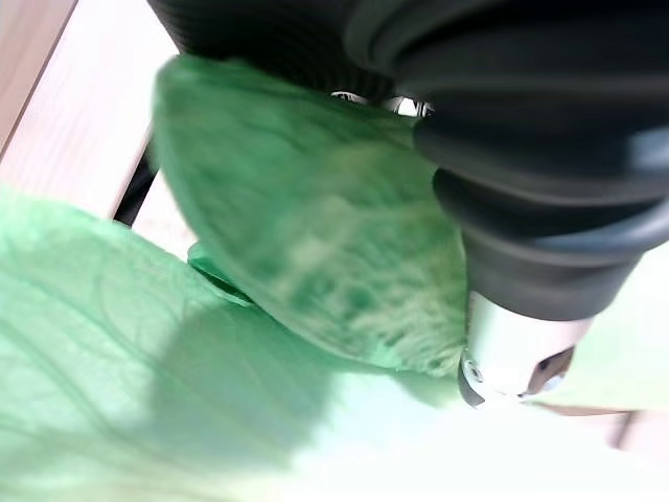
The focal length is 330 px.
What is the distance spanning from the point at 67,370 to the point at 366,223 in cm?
8.8

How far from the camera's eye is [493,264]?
69mm

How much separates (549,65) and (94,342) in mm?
115

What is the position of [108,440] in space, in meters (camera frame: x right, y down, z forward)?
(-0.085, 0.062, 0.119)

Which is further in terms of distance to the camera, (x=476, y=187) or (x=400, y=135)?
(x=400, y=135)

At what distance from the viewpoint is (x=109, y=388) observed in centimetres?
8.7

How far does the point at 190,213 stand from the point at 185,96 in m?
0.031

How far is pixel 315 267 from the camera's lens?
9.9 centimetres

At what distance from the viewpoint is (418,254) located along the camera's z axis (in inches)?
3.69

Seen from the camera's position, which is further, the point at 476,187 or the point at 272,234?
the point at 272,234

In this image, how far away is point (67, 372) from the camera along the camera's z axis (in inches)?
3.36

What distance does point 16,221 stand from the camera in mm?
98

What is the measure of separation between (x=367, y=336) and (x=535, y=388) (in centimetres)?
5.0

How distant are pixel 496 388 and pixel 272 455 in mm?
68

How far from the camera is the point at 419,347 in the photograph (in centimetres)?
11.0

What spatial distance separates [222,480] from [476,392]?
0.081 metres

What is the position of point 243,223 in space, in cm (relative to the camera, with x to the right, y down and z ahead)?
(-2.9, -1.4, 9.5)

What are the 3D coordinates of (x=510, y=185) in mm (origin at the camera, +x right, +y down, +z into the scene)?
(28, -14, 55)

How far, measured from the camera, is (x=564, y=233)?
0.188ft

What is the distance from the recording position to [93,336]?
9.0 centimetres

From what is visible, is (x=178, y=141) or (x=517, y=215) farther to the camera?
(x=178, y=141)
